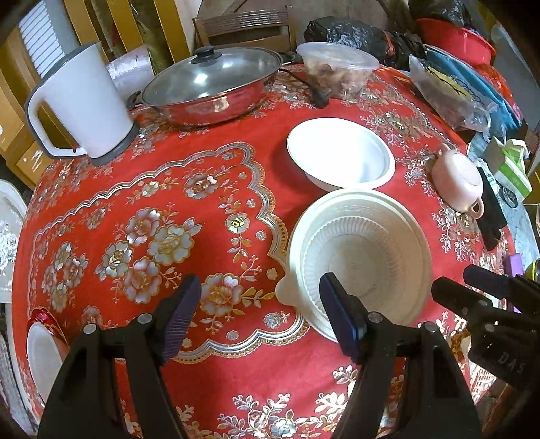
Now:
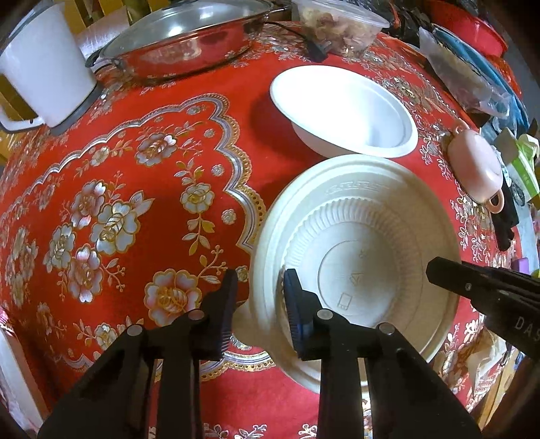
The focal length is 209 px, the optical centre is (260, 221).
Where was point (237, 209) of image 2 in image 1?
[267, 230]
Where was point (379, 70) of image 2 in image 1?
[373, 107]
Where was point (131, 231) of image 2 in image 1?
[187, 246]
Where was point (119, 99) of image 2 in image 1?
[159, 140]
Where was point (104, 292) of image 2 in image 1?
[161, 293]
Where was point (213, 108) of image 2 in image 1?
[243, 155]
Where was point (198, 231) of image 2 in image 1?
[239, 246]
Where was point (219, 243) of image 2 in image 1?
[255, 253]
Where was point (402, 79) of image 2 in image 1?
[393, 113]
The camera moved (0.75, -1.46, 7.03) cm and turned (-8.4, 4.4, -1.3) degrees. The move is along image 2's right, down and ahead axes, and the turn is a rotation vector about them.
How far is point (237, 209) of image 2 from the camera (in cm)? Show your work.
Match in image 1: (267, 230)
Lens distortion: small
Corrected for the turn = (267, 230) rotated by (8.4, -4.4, 1.3) degrees = (251, 199)
Shift in x = 251 − 237 = 14 px
Pixels from centre = 251 − 260 = -9 px
Depth = (focal length × move right − pixels from centre × move ahead) ÷ shift = (209 × 0.75 − (-9) × 7.03) ÷ 14 = (156.75 − (-63.27)) ÷ 14 = 220.02 ÷ 14 = 15.7 cm
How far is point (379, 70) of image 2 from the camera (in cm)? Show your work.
Match in image 1: (373, 107)
Lens distortion: too large to triangulate
Depth by eye ≈ 23.6 cm
